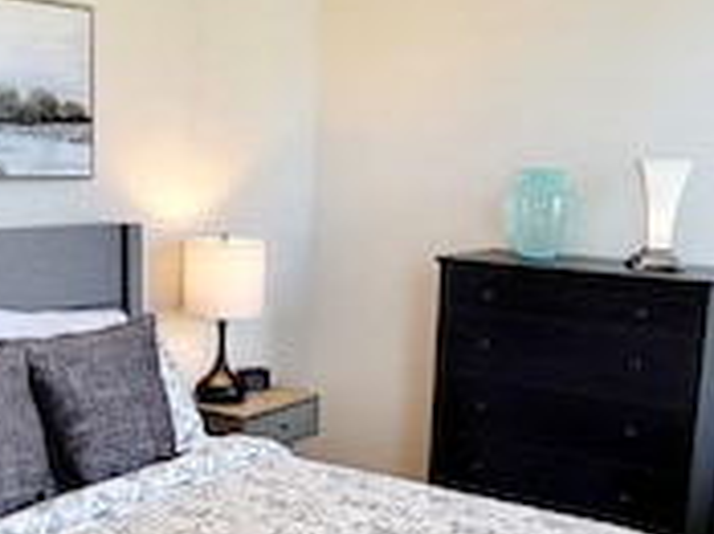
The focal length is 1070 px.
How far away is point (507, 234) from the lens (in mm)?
3884

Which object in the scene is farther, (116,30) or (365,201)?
(365,201)

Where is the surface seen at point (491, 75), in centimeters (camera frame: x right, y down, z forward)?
(48, -71, 408)

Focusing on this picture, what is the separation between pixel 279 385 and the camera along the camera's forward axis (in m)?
4.51

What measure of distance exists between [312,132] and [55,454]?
2.21m

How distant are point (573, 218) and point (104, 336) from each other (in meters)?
1.83

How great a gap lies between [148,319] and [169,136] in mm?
937

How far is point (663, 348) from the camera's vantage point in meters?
3.40

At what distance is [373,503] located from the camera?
2651 millimetres

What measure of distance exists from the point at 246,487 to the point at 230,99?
180cm

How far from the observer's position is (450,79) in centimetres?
417

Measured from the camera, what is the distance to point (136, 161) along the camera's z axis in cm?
367

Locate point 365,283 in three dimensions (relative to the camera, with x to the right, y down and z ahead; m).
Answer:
(0.01, 0.07, 4.45)

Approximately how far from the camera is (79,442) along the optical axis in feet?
8.54

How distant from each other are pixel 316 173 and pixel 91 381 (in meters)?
2.03

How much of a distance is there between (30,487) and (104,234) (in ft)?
3.99

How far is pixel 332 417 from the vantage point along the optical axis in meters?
4.58

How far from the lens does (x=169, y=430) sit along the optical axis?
2.86 meters

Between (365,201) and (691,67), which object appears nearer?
(691,67)

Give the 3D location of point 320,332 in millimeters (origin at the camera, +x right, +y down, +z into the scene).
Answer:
(-176, 284, 4590)
